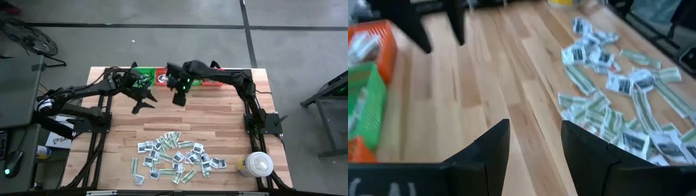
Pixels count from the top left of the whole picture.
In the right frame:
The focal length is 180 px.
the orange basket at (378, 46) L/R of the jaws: Left
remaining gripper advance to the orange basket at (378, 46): 28.9 cm
